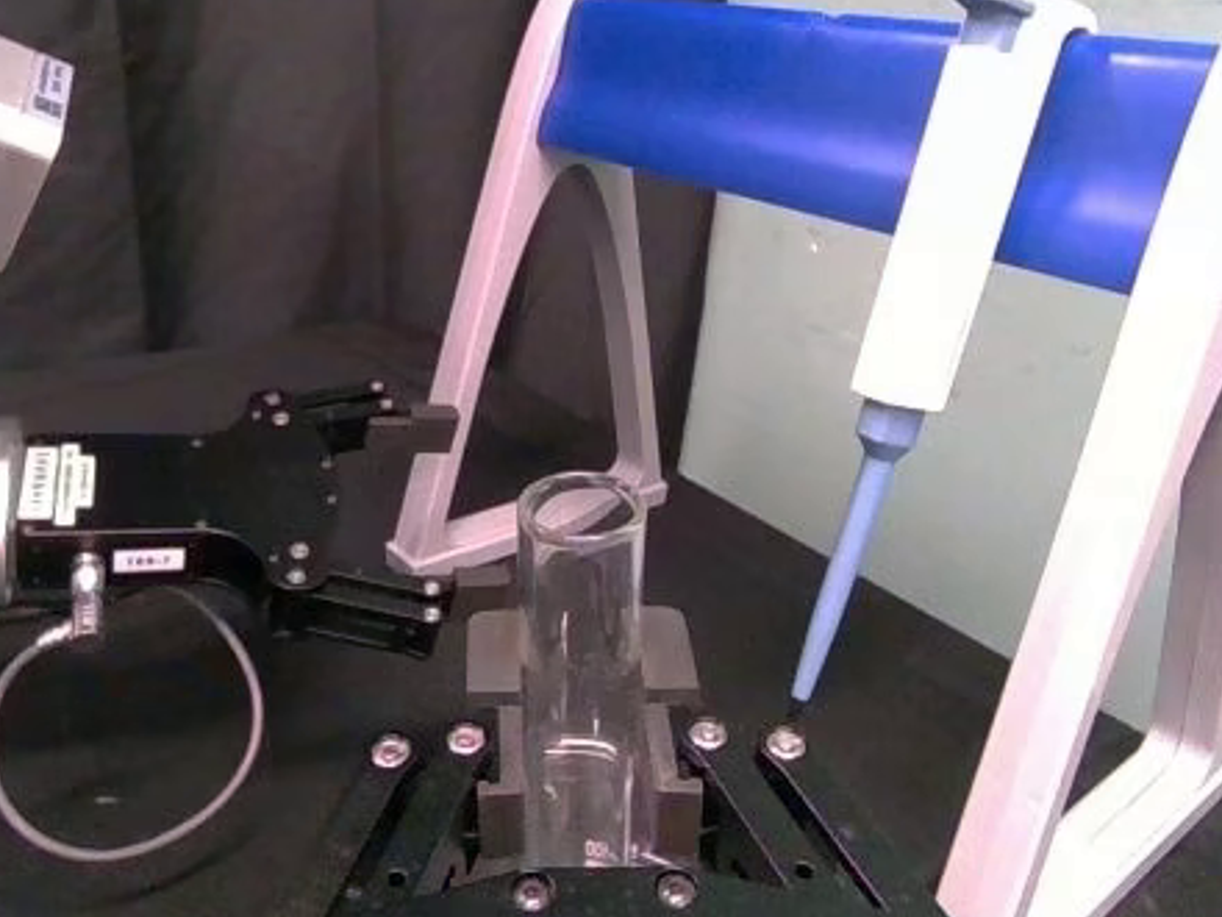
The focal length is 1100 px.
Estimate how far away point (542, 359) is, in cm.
98.7
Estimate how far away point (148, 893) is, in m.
0.343
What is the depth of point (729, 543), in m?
0.568
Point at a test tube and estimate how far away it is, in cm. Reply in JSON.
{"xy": [584, 698], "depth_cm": 13.9}
